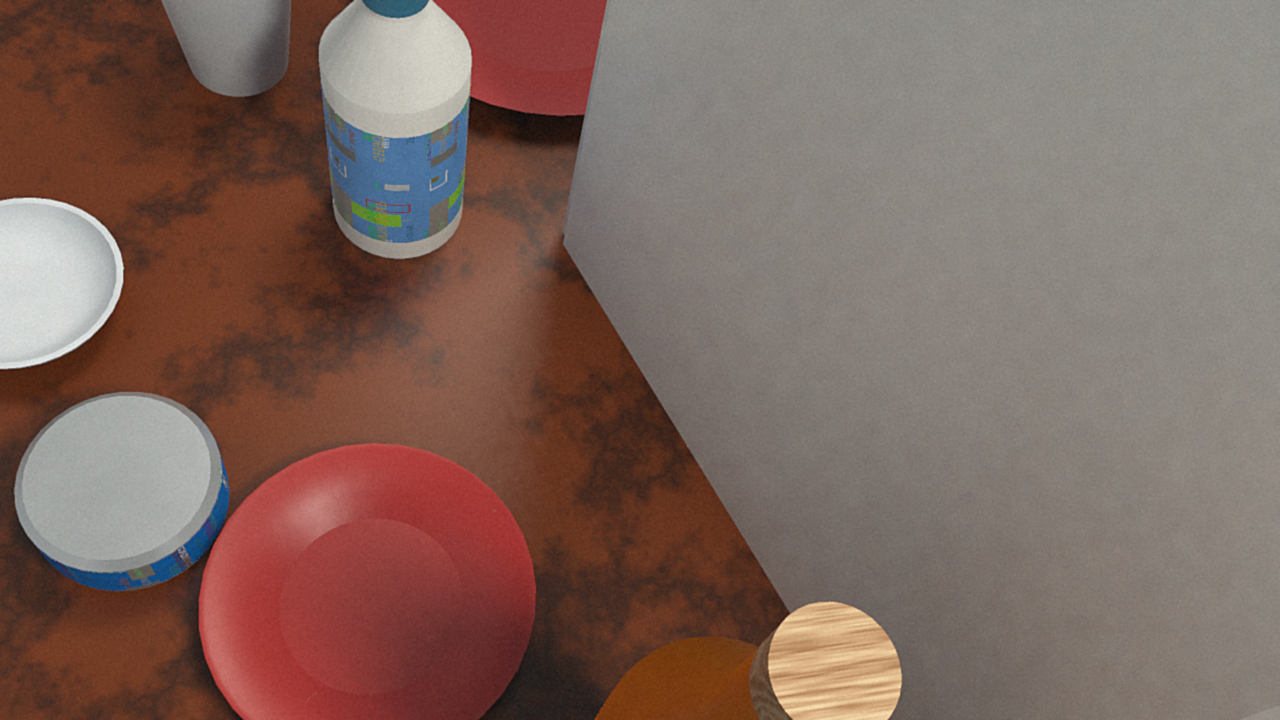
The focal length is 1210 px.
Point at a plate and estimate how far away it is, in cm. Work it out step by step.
Pixel: (367, 591)
Edges: (202, 581), (534, 581)
Span in the image = 534 − 202 = 332 px
Real span ≈ 14.5 cm
Depth = focal length × real span ÷ span in the image = 1210 × 14.5 ÷ 332 = 52.8 cm
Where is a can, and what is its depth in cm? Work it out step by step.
Pixel: (123, 491)
Edges: (88, 399), (154, 584)
Span in the image = √((154 − 88)² + (584 − 399)²) = 196 px
Real span ≈ 8.8 cm
Depth = focal length × real span ÷ span in the image = 1210 × 8.8 ÷ 196 = 54.3 cm
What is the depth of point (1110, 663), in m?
0.38
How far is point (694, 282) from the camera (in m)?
0.54
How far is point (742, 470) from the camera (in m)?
0.57
